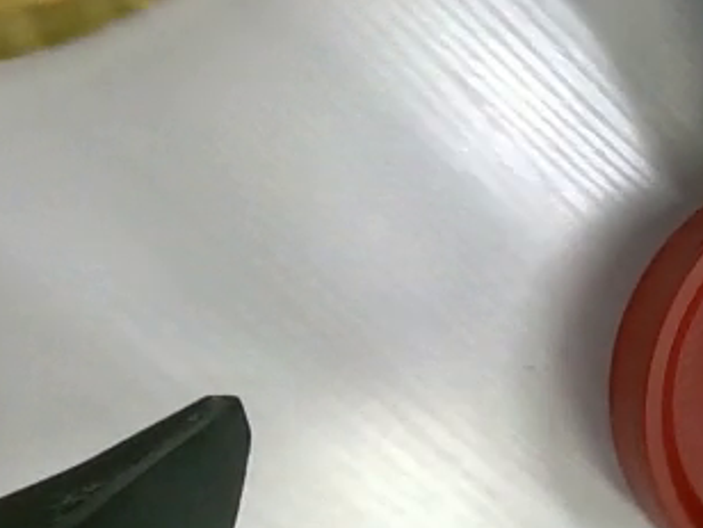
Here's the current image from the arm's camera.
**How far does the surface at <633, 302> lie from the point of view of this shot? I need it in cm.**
22.7 cm or so.

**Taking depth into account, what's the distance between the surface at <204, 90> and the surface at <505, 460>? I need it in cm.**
Estimated: 12.2 cm.

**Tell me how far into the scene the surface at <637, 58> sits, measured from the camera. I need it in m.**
0.233 m from the camera.

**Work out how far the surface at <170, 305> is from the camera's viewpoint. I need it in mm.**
I'd estimate 219 mm.

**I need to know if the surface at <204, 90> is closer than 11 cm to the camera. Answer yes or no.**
No.

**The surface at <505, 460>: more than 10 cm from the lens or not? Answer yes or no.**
Yes.

